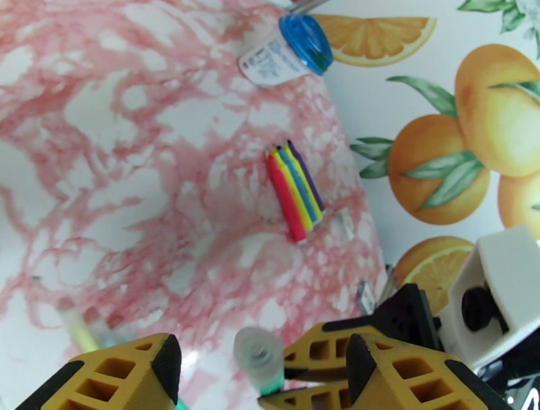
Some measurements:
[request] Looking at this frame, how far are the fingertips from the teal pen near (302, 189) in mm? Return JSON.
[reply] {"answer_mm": 313}
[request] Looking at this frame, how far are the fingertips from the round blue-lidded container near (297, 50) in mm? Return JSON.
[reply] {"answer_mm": 321}
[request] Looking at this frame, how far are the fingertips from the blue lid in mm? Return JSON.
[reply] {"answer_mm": 342}
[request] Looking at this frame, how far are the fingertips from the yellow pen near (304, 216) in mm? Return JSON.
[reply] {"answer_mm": 298}
